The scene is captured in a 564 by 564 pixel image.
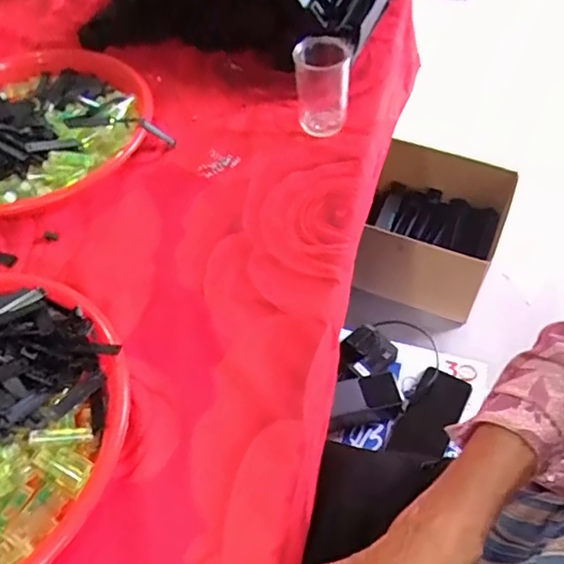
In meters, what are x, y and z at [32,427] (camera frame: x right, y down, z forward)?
(-0.167, 0.098, 0.374)

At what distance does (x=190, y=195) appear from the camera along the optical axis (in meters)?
0.524

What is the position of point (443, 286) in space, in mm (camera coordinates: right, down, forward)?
(270, 7, 933)

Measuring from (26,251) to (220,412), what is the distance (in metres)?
0.239

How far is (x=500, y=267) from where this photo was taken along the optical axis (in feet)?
2.917

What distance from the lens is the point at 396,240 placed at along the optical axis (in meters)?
0.892

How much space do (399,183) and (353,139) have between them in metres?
0.606

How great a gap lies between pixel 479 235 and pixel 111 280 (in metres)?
0.887

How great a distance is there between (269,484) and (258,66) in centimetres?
44.2

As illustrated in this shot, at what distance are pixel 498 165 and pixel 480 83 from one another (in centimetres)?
36.2

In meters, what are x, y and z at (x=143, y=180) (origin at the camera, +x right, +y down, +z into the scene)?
(-0.134, -0.098, 0.538)

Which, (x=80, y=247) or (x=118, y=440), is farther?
(x=80, y=247)

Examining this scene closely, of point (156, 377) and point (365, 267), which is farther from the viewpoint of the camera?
point (365, 267)

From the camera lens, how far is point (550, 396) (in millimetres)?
340

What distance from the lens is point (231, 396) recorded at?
41.1 cm

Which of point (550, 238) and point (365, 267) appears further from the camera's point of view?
point (365, 267)

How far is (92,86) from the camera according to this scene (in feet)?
1.996

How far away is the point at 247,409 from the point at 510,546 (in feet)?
0.615

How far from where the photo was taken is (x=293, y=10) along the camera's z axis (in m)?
0.556

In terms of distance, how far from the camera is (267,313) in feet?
1.461

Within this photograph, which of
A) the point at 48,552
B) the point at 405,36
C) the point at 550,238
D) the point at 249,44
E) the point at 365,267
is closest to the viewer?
the point at 48,552

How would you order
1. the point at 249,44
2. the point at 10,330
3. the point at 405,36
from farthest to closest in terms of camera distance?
the point at 405,36, the point at 249,44, the point at 10,330

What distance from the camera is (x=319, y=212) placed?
0.502 meters
